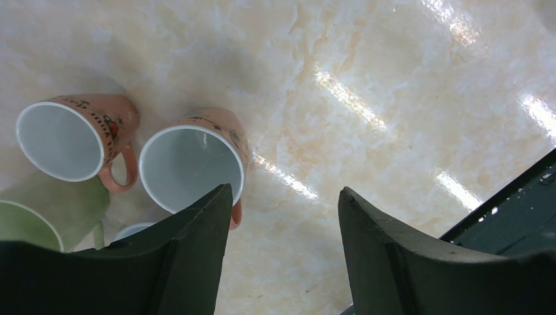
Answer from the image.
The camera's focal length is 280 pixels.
### Judge whether pixel (34, 209) lies more than 40cm away from the camera. True or false?
False.

### Judge whether pixel (304, 138) lies more than 60cm away from the camera. True or false?
False.

### Judge whether pixel (34, 95) lies more than 10cm away from the camera. True or false?
True.

### Judge whether pixel (479, 108) lies more than 20cm away from the camera. True or false?
True.

### Judge whether pixel (244, 144) lies more than 10cm away from the camera. True or false?
True.

### Judge whether pixel (109, 69) lies more than 40cm away from the camera. True or false?
False.

### Tell me how far into the scene pixel (452, 155) sits, measured from the camera. In centimetres, please.
Approximately 31.8cm.

### Length of the straight line joining pixel (244, 144) and pixel (109, 69)? In centimetres, please.
Approximately 16.2cm.

